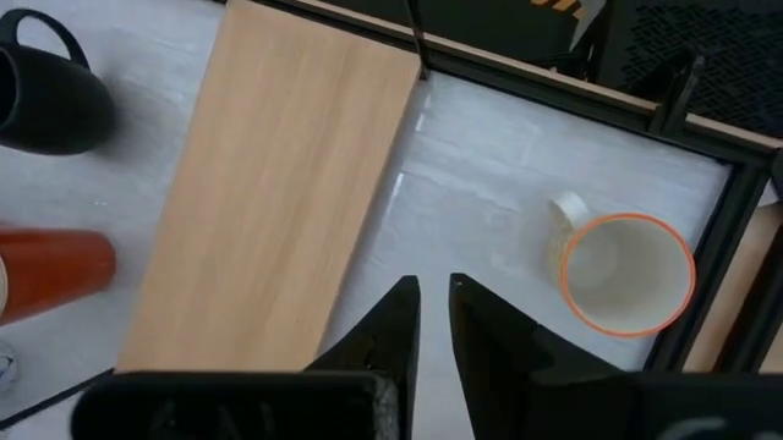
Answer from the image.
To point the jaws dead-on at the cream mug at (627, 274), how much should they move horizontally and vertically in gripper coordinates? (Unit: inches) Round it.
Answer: Move the gripper 7 inches to the right and 4 inches down.
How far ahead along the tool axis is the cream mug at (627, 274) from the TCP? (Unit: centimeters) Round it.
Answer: 20 centimeters along the approach axis.
